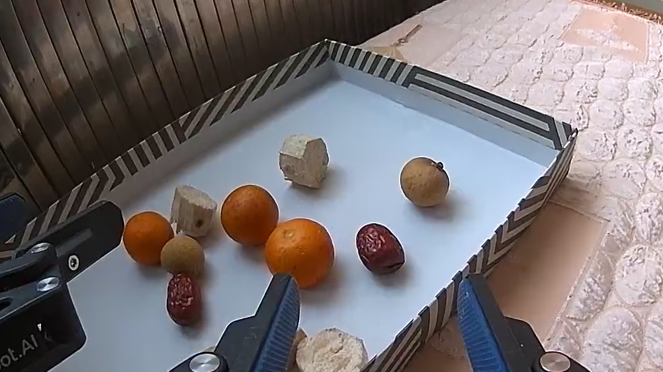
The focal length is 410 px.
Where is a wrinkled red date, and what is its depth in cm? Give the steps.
Location: (381, 254)
Edges: (367, 225), (391, 273)
Apparent size = sqrt((391 - 367)^2 + (273 - 225)^2) = 54 px
Actual size ≈ 2.6 cm
Distance from the camera = focal length * actual size / apparent size = 410 * 2.6 / 54 = 19.7 cm
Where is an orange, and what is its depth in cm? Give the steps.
Location: (300, 248)
Edges: (270, 235), (331, 266)
Apparent size = sqrt((331 - 270)^2 + (266 - 235)^2) = 68 px
Actual size ≈ 3.3 cm
Distance from the camera = focal length * actual size / apparent size = 410 * 3.3 / 68 = 19.9 cm
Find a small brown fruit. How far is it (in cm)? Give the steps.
Location: (425, 182)
Edges: (400, 182), (448, 182)
Apparent size = 448 - 400 = 48 px
Actual size ≈ 2.6 cm
Distance from the camera = focal length * actual size / apparent size = 410 * 2.6 / 48 = 22.2 cm
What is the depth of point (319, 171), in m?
0.25
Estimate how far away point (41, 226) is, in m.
0.21
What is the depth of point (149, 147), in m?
0.26
